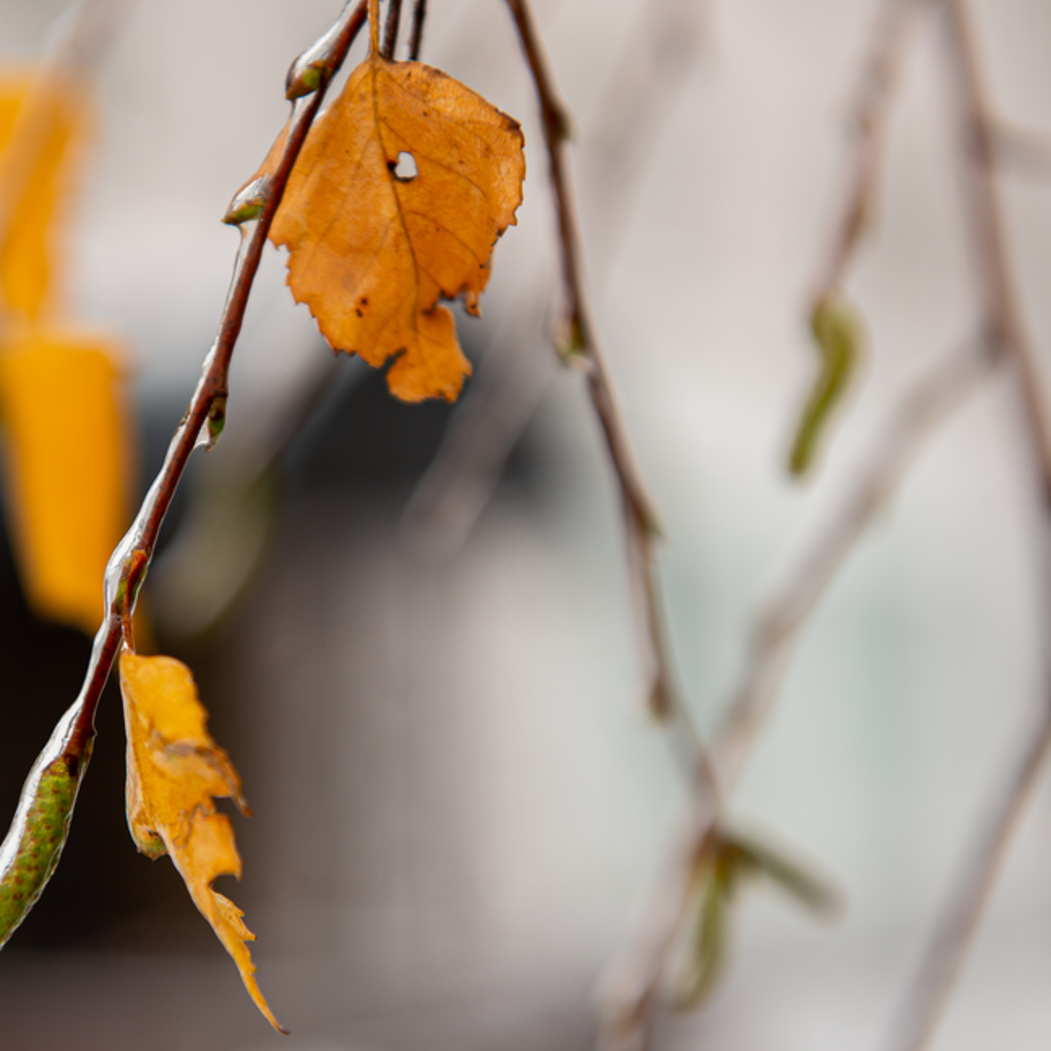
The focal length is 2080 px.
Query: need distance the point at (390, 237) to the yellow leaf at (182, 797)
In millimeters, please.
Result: ~58 mm
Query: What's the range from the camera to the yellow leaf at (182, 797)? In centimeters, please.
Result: Depth: 19.3 cm.
